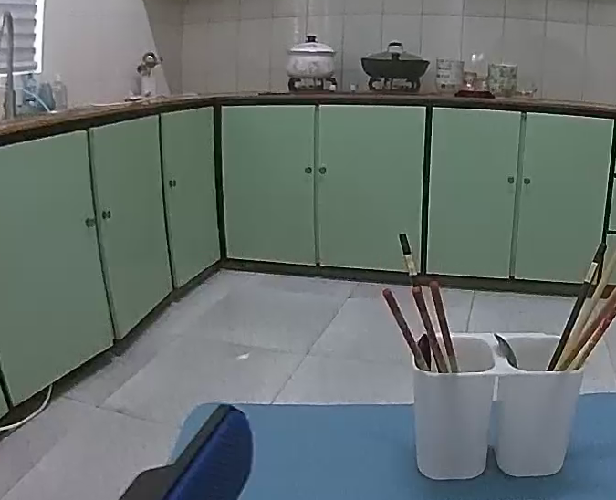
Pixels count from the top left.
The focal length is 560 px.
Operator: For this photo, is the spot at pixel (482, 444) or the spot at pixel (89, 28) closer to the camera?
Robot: the spot at pixel (482, 444)
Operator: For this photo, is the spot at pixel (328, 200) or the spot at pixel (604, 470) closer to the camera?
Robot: the spot at pixel (604, 470)
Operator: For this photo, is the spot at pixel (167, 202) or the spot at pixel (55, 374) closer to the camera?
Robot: the spot at pixel (55, 374)
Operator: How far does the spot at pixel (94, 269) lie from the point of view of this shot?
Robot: 1.70 m
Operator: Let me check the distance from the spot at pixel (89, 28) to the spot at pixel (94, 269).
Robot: 1.19 m
